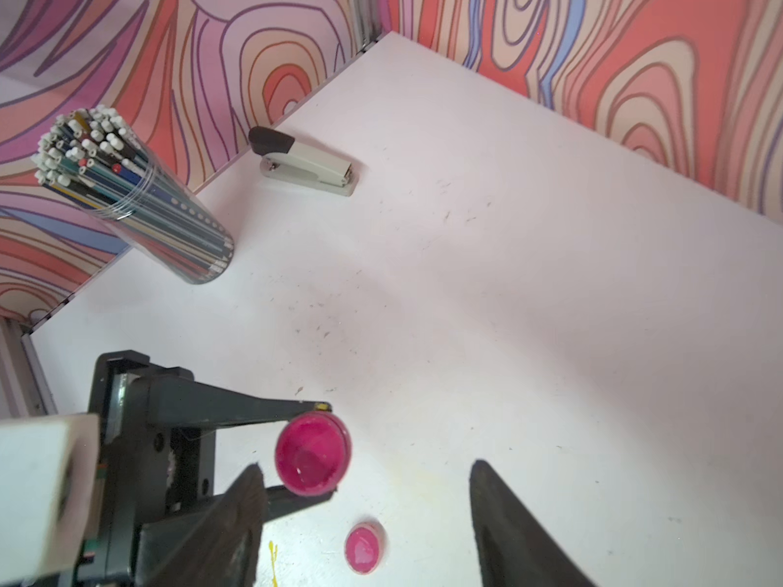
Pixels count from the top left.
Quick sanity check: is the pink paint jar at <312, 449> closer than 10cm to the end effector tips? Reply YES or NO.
YES
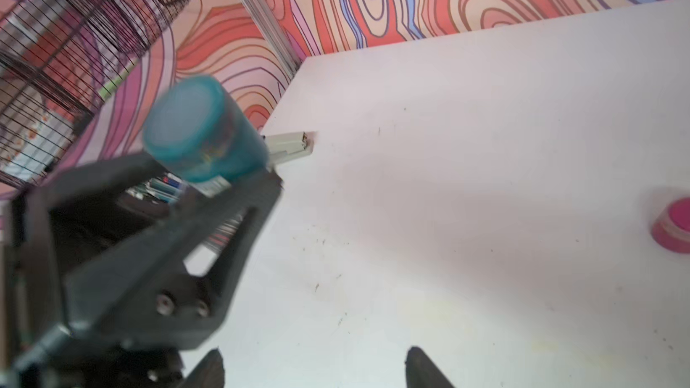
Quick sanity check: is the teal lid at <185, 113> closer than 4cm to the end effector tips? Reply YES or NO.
NO
